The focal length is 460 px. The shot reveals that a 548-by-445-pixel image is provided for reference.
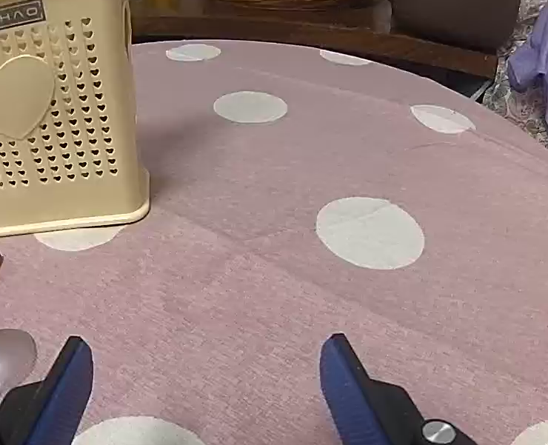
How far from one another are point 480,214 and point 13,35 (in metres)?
0.31

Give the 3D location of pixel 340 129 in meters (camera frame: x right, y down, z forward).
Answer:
(0.058, -0.080, 0.384)

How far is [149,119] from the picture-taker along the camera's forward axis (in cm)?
39.5

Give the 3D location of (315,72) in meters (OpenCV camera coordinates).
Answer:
(0.049, -0.168, 0.492)

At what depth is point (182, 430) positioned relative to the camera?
17.3 cm

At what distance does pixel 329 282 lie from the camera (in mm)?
245

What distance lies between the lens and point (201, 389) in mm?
190

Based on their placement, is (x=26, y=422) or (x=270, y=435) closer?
(x=26, y=422)

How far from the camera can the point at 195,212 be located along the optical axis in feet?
0.95

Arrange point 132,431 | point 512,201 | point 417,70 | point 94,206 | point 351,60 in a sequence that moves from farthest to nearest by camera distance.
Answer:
point 417,70
point 351,60
point 512,201
point 94,206
point 132,431

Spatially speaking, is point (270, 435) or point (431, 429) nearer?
point (431, 429)

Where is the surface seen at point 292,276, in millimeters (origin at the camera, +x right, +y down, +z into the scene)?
(11, 29, 247)

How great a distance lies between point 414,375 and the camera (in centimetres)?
19.9

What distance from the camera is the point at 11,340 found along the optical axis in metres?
0.20

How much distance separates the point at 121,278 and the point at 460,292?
19.0 centimetres

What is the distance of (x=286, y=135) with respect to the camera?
371 millimetres

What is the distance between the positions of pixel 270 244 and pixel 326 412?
4.37 inches

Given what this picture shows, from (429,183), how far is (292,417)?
0.21 metres

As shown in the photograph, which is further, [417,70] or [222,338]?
[417,70]

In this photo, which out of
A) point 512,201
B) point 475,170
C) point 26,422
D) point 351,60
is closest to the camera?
point 26,422

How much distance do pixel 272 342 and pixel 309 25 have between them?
59.1 cm

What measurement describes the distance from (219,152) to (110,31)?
157 millimetres

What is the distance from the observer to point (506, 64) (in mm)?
624
